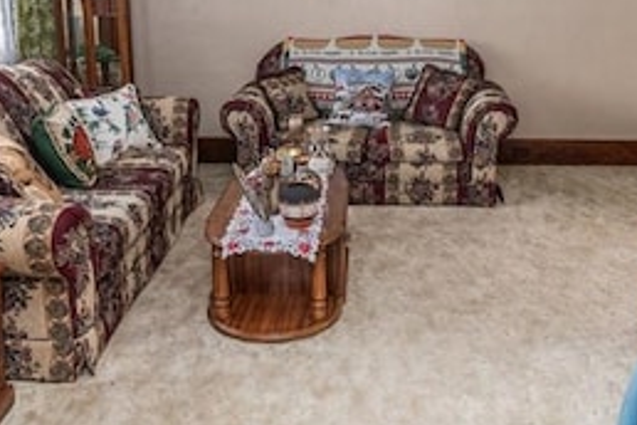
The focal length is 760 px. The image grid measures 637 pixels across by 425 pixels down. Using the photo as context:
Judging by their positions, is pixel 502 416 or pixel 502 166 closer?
pixel 502 416

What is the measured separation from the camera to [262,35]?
518 centimetres

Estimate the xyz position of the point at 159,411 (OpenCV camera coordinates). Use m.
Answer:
(-0.51, 0.62, 2.57)

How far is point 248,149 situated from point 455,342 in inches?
76.8

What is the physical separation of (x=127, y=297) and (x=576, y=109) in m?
3.43

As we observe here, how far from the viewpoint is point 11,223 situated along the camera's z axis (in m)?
2.46

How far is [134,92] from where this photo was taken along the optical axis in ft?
13.2

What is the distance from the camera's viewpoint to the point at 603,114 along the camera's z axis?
204 inches

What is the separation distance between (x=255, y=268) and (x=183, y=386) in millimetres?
895

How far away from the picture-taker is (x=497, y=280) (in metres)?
3.45

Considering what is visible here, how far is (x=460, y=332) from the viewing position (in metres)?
3.01

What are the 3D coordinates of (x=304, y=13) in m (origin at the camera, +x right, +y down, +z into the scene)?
(-0.09, -1.38, 5.11)

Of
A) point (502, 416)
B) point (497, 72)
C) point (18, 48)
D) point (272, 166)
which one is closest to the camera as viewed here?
point (502, 416)

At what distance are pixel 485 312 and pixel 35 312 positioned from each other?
5.60 ft

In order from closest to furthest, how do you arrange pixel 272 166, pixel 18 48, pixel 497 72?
pixel 272 166 < pixel 18 48 < pixel 497 72

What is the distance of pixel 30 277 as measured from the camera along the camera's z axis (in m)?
2.57

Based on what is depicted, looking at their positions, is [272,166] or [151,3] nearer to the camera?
[272,166]

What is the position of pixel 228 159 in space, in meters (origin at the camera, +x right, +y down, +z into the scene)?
(-0.64, -0.40, 5.45)

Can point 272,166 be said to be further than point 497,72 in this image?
No

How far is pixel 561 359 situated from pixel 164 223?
1.88 metres

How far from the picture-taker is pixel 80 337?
8.83 ft

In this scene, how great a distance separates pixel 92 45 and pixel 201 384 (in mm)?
2848

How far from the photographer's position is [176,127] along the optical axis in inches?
162
